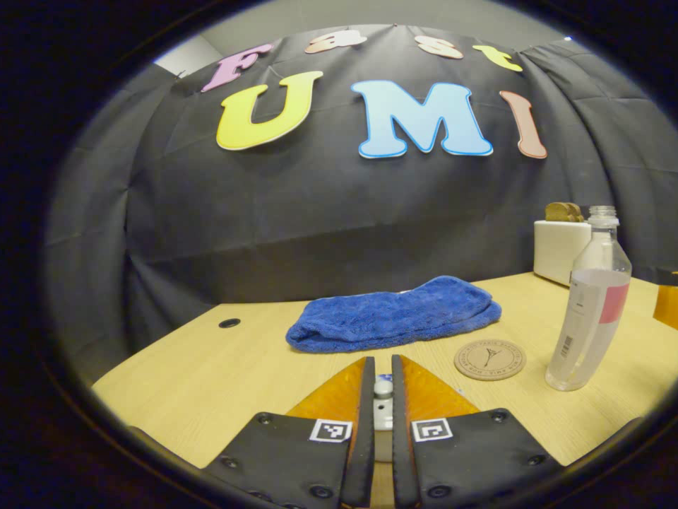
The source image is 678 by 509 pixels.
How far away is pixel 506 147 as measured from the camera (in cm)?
43.0

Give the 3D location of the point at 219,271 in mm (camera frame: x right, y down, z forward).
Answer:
(-361, 55, 607)

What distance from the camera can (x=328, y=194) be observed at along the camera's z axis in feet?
1.785

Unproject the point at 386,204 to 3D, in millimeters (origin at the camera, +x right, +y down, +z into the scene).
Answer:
(113, -139, 531)

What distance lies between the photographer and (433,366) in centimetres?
23.3

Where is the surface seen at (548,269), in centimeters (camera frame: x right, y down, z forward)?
(48.8, 3.9, 36.2)

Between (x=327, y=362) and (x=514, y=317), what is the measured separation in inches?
12.56

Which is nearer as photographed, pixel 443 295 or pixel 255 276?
pixel 443 295

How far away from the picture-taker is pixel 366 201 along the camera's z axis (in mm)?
535

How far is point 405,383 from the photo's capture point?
0.094 m

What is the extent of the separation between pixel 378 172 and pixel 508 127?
17.25 inches

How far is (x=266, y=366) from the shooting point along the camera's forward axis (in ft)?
0.944

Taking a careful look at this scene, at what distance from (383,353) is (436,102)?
0.713 m

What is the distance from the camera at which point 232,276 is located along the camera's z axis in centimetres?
60.9

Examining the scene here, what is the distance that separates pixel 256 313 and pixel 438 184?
59.6cm

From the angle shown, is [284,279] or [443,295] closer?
[443,295]

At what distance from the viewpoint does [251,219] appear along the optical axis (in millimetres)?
571

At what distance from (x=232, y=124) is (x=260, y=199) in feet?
1.068

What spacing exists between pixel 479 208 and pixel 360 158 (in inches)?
13.34

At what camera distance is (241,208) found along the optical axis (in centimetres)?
56.9

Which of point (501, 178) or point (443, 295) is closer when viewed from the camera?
point (443, 295)
